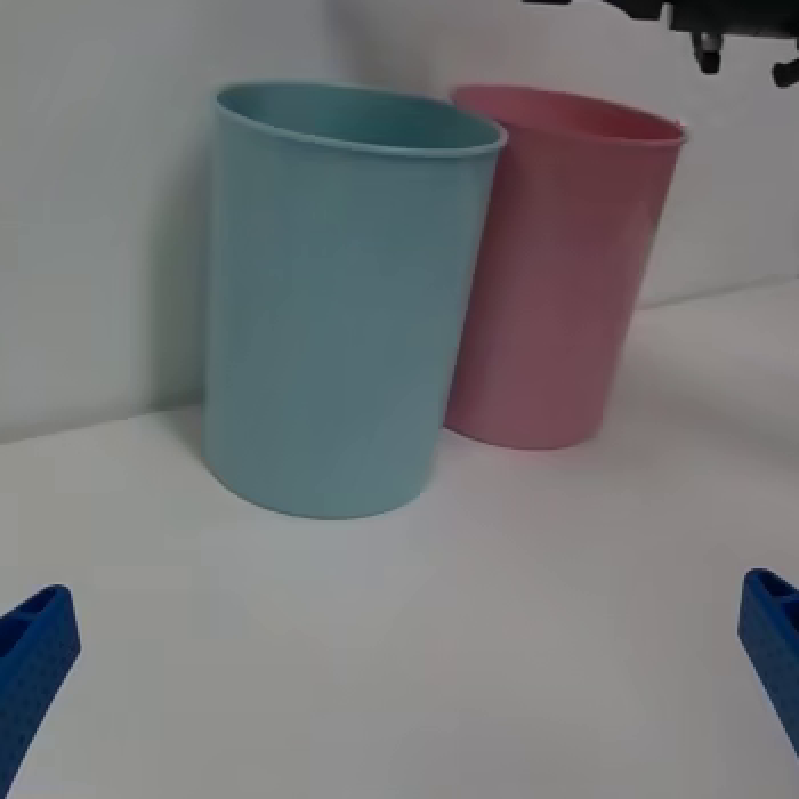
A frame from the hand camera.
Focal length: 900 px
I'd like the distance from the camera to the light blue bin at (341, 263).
0.435m

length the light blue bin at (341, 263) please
0.265m

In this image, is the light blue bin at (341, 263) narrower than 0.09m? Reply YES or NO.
NO

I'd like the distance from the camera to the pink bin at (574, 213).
0.524m

